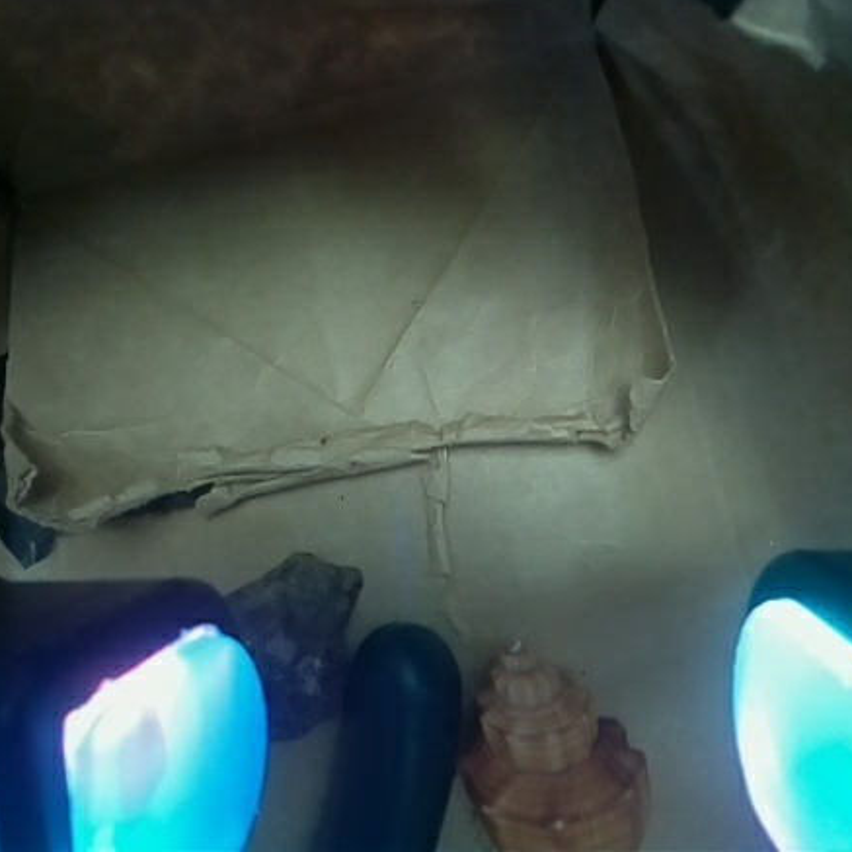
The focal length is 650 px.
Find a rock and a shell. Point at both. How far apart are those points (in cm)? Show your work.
Rock: at (297, 620), depth ~ 12.1 cm
Shell: at (550, 759), depth ~ 11.2 cm
Difference in the image plane ~ 5.2 cm
Depth difference = 12.1 - 11.2 = 0.9 cm
Distance = sqrt(difference in the image plane**2 + depth difference**2) = sqrt(5.2**2 + 0.9**2) = 5.3 cm
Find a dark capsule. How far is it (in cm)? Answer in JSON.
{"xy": [396, 735], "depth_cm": 11.6}
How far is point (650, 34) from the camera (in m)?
0.124
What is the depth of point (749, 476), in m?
0.137
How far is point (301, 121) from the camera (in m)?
0.155
